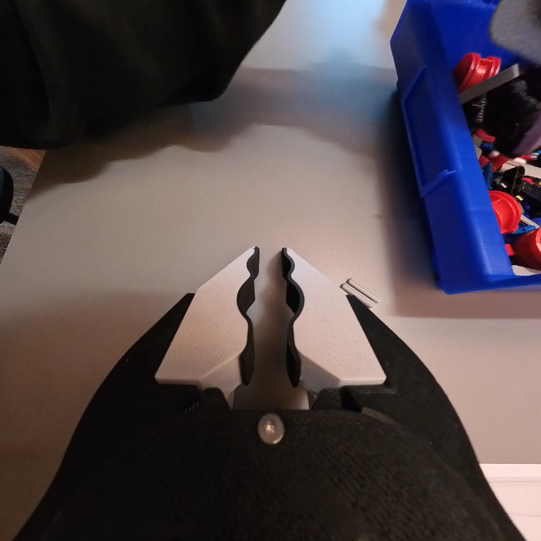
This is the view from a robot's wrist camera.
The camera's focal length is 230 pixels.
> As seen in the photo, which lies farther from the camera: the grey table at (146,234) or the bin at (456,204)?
The grey table
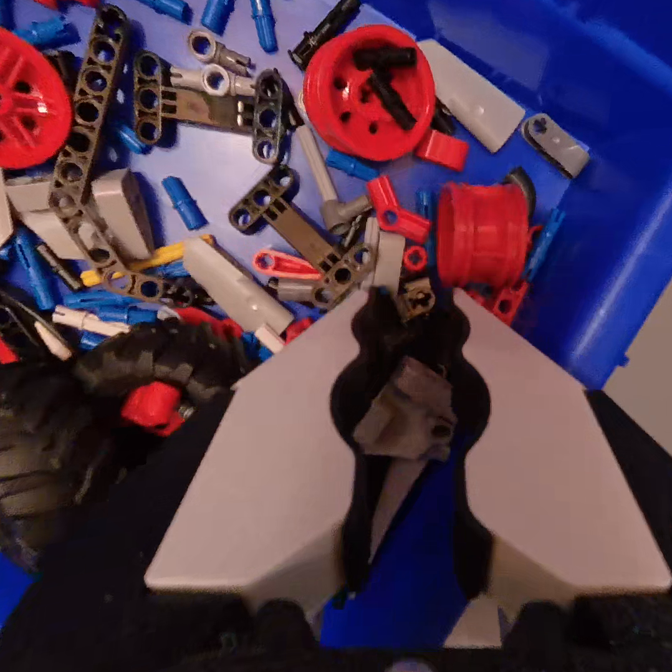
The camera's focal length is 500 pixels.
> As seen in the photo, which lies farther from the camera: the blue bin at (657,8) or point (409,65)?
Point (409,65)
